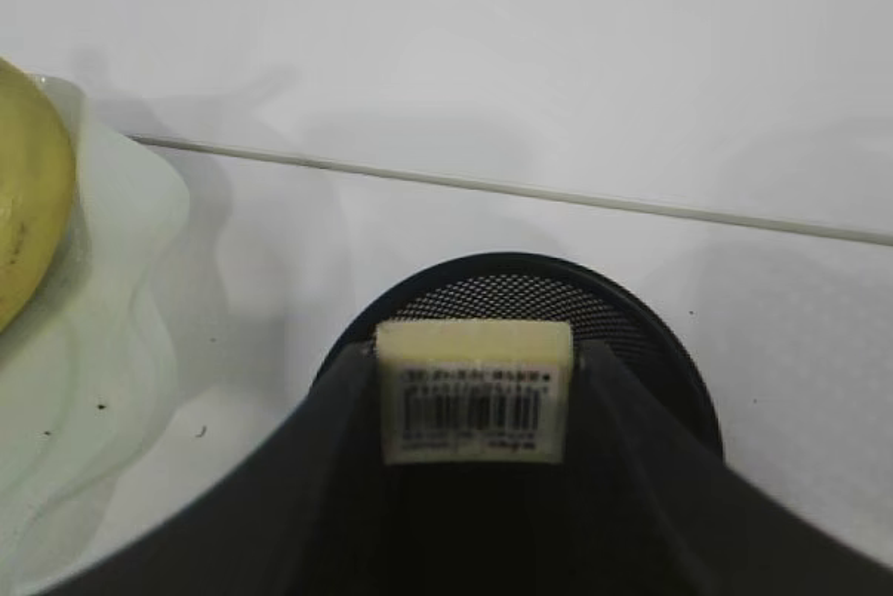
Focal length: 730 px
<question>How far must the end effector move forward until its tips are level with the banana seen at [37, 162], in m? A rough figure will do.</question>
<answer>0.14 meters</answer>
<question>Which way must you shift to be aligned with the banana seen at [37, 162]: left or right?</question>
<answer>left</answer>
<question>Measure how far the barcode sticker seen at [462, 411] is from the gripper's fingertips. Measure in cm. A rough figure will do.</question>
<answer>1 centimeter</answer>
